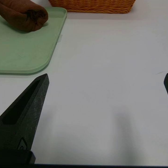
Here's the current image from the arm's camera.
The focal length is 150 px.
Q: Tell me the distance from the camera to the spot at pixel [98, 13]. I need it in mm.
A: 433
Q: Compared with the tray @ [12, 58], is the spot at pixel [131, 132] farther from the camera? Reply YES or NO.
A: NO.
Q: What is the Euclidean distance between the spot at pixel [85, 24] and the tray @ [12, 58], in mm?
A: 197
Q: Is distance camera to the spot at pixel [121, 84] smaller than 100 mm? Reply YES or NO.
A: NO.
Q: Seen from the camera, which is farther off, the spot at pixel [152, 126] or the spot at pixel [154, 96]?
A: spot at pixel [154, 96]
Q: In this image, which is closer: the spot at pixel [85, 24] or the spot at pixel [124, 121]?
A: spot at pixel [124, 121]
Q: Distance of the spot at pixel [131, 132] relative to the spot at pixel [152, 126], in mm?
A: 31
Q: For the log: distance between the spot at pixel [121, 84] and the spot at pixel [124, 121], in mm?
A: 67
